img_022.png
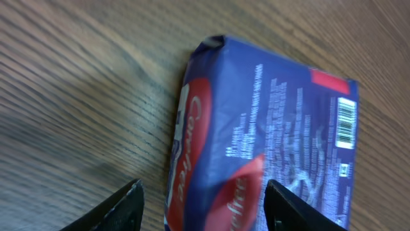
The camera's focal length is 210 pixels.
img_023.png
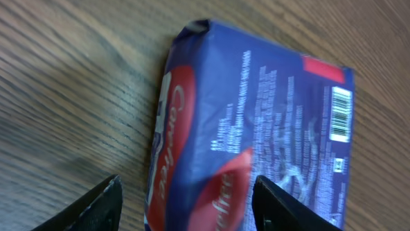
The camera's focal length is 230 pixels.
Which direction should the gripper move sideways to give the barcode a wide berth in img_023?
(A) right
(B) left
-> B
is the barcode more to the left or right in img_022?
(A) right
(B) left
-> A
